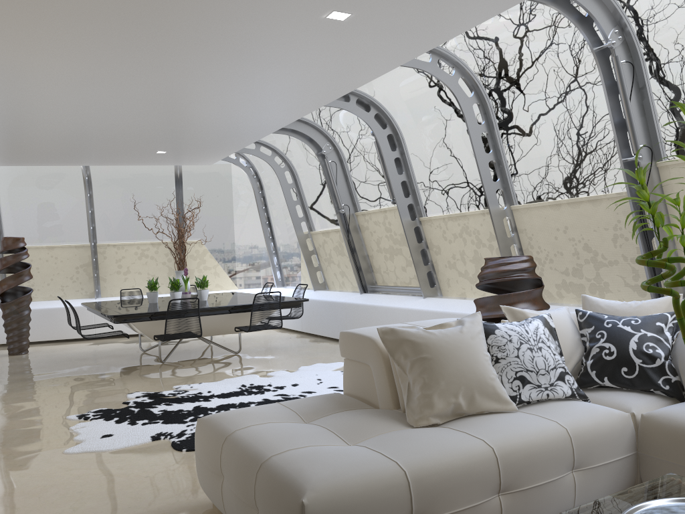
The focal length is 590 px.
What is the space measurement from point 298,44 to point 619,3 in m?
2.38

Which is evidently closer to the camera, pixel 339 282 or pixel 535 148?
pixel 535 148

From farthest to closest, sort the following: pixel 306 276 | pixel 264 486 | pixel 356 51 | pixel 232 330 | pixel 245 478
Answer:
pixel 306 276 > pixel 232 330 > pixel 356 51 > pixel 245 478 > pixel 264 486

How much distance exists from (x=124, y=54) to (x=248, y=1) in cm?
135

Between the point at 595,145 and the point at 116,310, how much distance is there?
18.6ft

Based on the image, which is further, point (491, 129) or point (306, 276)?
point (306, 276)

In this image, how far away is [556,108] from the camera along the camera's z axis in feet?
17.4

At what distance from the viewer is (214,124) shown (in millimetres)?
6904

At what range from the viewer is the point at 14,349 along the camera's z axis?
9.10 m

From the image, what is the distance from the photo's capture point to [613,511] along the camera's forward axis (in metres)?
1.95

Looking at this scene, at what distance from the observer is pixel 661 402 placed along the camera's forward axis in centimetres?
313

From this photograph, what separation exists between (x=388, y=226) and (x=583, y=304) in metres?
4.26

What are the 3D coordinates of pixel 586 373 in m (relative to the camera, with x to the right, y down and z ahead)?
(1.38, 0.65, 3.35)

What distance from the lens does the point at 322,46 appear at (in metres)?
4.51

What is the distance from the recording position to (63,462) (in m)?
3.99

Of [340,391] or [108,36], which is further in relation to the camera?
[340,391]

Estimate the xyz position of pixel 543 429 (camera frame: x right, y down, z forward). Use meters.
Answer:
(0.92, 0.79, 2.73)

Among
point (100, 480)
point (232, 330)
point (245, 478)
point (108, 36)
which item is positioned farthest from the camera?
point (232, 330)

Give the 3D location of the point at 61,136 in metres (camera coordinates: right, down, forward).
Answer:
(-3.40, -1.46, 7.17)

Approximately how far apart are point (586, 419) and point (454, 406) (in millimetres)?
634

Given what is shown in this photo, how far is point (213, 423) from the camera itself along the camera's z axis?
10.1ft

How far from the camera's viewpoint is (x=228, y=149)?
852cm

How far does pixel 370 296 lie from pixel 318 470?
20.4ft
